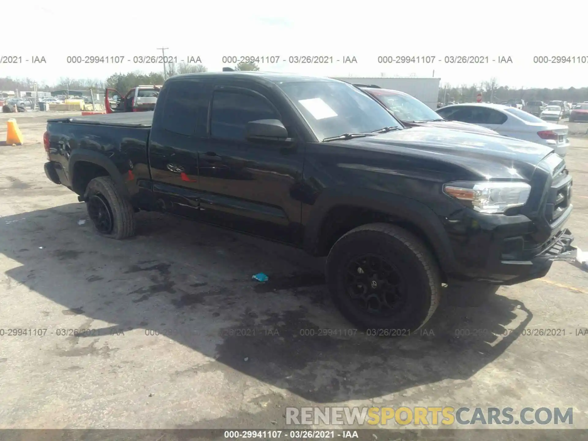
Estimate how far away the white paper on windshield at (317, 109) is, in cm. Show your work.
Opposite edges: (298, 100), (337, 115)
Real size ≈ 35.4 cm
Size in pixels = √((337 - 298)² + (115 - 100)²) = 42 px
Focal length ≈ 440 px
Distance from the camera = focal length · real size / size in pixels = 440 · 35.4 / 42 = 370.9 cm
